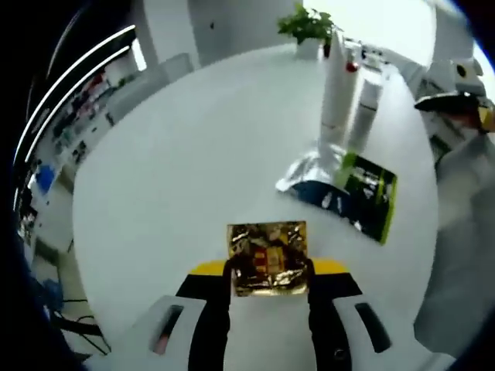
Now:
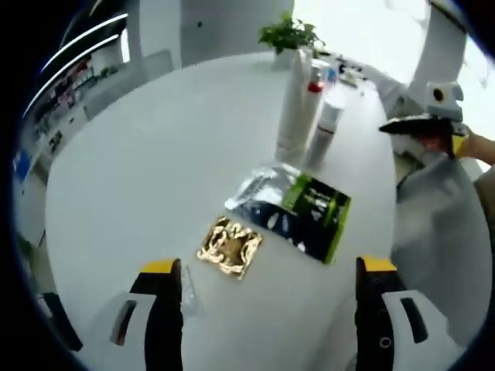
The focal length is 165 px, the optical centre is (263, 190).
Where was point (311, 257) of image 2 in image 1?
[367, 236]
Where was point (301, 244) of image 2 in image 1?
[357, 223]
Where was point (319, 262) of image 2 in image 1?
[375, 241]
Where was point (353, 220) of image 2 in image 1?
[402, 198]
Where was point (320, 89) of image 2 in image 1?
[356, 68]
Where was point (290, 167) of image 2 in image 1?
[336, 146]
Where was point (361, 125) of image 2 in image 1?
[393, 107]
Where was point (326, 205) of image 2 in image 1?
[376, 183]
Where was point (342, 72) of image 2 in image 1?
[364, 57]
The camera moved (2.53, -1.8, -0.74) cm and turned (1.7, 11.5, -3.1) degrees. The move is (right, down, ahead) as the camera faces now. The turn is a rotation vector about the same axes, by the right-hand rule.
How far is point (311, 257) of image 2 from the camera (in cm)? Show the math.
Same point in image 1: (367, 236)
Lens distortion: too large to triangulate
Depth by eye ~ 18.6 cm
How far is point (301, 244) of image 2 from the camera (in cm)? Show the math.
Same point in image 1: (357, 223)
Lens distortion: too large to triangulate
Depth by eye ~ 19.3 cm
